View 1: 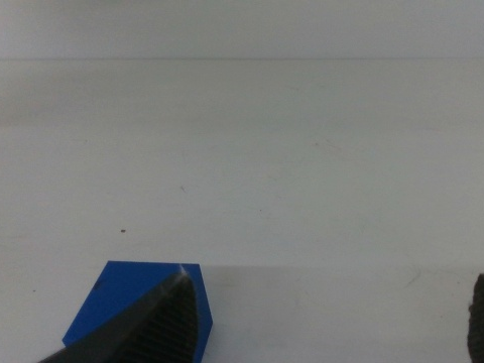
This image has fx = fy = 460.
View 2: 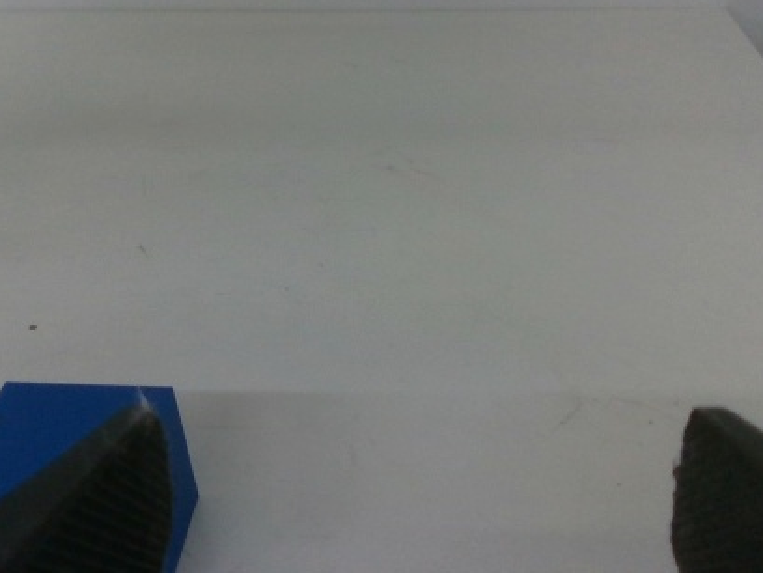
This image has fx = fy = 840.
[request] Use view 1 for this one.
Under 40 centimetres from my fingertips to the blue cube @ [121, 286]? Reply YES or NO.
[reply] YES
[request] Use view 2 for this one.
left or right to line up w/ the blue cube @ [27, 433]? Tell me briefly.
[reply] Measured against the claw, the blue cube @ [27, 433] lies left.
